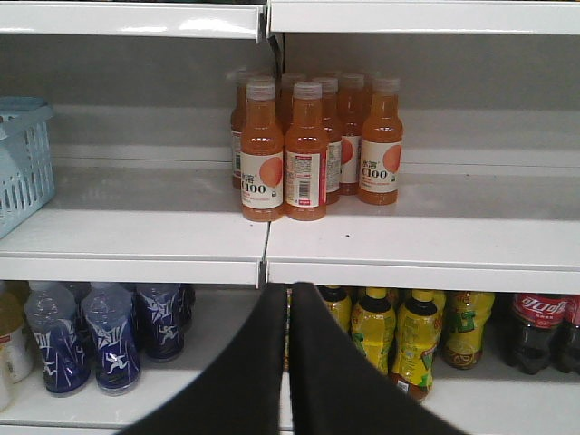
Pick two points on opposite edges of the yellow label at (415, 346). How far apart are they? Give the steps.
True span ≈ 5.3 cm
Endpoints: (398, 344), (434, 349)
Span in the image = √((434 - 398)² + (349 - 344)²) = 36 px
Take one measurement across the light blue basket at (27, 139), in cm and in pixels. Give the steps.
True span ≈ 18.6 cm
Endpoints: (27, 97), (27, 217)
Span in the image = 217 - 97 = 120 px
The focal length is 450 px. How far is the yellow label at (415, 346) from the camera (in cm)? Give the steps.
Distance from the camera = focal length × true span / span in the image = 450 × 5.3 / 36 = 66.2 cm
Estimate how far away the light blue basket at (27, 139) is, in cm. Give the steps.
Distance from the camera = focal length × true span / span in the image = 450 × 18.6 / 120 = 69.8 cm
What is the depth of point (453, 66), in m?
0.794
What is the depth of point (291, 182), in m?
0.651
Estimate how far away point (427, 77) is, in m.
0.803
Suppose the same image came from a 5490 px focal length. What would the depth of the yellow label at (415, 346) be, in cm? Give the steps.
Distance from the camera = focal length × true span / span in the image = 5490 × 5.3 / 36 = 808.2 cm
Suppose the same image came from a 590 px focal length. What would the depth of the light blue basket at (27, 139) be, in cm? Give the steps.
Distance from the camera = focal length × true span / span in the image = 590 × 18.6 / 120 = 91.5 cm
